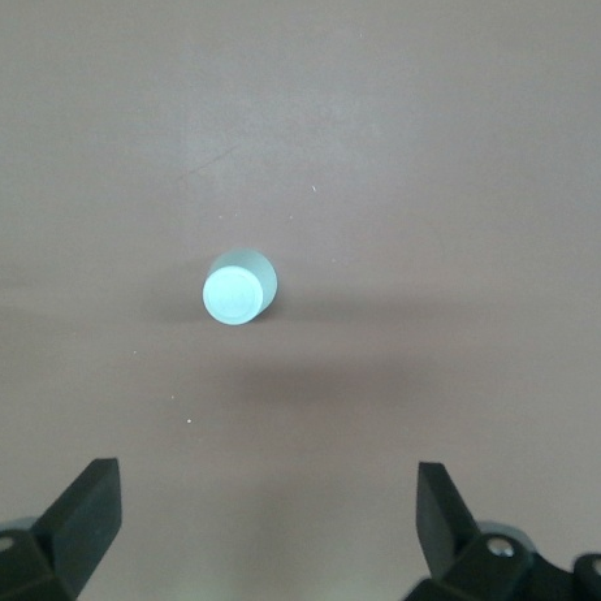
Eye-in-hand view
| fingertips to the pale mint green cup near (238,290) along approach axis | 31.2 cm |
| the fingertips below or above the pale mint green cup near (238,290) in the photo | below |
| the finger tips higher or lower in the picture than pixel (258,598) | higher |
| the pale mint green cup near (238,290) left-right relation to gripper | left |
